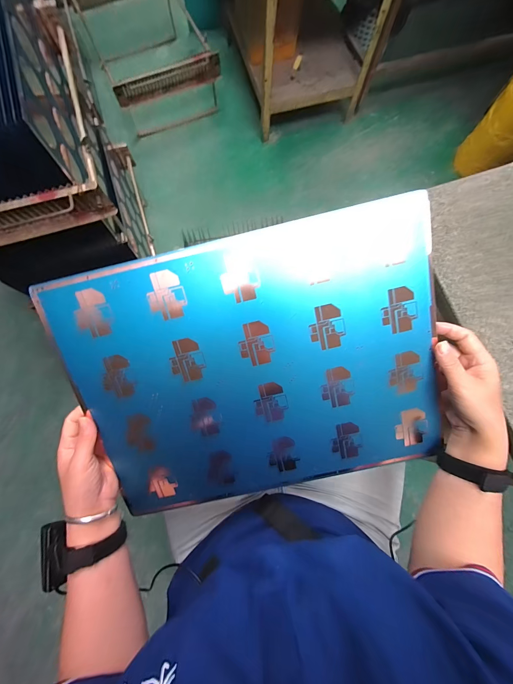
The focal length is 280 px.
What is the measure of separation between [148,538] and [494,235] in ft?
3.976

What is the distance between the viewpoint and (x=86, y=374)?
34.0cm

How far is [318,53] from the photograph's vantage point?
1.152 metres

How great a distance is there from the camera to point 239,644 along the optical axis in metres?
0.199

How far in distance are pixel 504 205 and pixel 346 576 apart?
0.731 m

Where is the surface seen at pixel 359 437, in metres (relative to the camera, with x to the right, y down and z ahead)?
(0.140, 0.131, 0.365)

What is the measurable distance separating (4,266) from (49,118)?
1.132 feet

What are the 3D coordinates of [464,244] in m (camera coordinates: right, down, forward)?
(0.412, -0.191, 0.551)

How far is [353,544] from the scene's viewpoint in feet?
0.941

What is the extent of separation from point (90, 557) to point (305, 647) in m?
0.258

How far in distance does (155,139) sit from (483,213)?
126.1 cm

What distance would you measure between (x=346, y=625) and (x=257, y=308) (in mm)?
294

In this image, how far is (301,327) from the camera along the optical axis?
1.097 ft

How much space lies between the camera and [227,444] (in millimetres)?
367

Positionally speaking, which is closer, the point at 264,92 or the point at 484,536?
the point at 484,536

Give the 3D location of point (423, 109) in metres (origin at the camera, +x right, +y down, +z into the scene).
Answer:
(0.702, -0.968, 1.203)

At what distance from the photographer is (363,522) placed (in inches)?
17.51

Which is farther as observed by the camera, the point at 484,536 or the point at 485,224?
the point at 485,224

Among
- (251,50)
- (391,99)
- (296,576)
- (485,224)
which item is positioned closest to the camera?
(296,576)

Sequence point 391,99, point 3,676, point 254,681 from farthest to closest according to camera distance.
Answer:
point 391,99, point 3,676, point 254,681

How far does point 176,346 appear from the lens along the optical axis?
1.109 feet

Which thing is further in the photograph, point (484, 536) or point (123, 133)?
point (123, 133)

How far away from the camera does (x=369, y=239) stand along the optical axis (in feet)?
1.010
